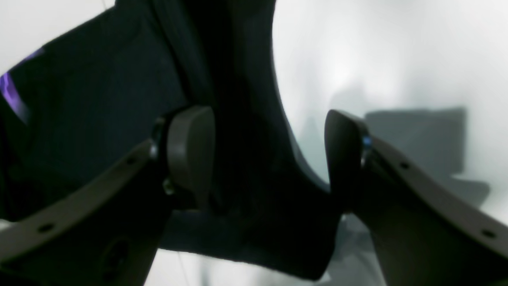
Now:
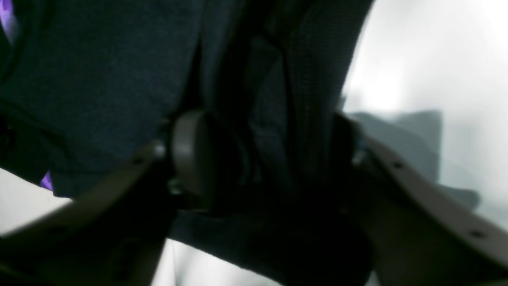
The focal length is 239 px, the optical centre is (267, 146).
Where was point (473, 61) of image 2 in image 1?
[347, 73]
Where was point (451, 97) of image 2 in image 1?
[342, 100]
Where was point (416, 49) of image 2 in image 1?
[309, 73]
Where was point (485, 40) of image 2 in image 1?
[349, 58]
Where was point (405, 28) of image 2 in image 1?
[298, 61]
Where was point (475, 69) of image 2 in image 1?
[350, 78]
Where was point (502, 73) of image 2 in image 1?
[368, 77]
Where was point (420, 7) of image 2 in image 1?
[303, 46]
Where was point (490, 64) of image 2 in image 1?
[358, 72]
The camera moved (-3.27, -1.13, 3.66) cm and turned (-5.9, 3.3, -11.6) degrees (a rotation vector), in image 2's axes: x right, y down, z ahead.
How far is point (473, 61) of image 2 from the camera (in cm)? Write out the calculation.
Match in image 1: (347, 73)
Lens distortion: small
Without the rotation = (347, 73) rotated by (5.9, -3.3, 11.6) degrees = (350, 64)
Disparity in x = 350 − 473 = -123 px
Pixels from centre = 350 − 267 = 83 px
Depth = (focal length × move right − pixels from centre × move ahead) / disparity = (239 × (-3.27) − 83 × 3.66) / (-123) = (-781.53 − 303.78) / (-123) = -1085.31 / (-123) = 8.8 cm
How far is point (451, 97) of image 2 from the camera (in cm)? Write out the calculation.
Match in image 1: (342, 100)
Lens distortion: small
Without the rotation = (342, 100) rotated by (5.9, -3.3, 11.6) degrees = (339, 90)
Disparity in x = 339 − 451 = -112 px
Pixels from centre = 339 − 267 = 72 px
Depth = (focal length × move right − pixels from centre × move ahead) / disparity = (239 × (-3.27) − 72 × 3.66) / (-112) = (-781.53 − 263.52) / (-112) = -1045.05 / (-112) = 9.3 cm
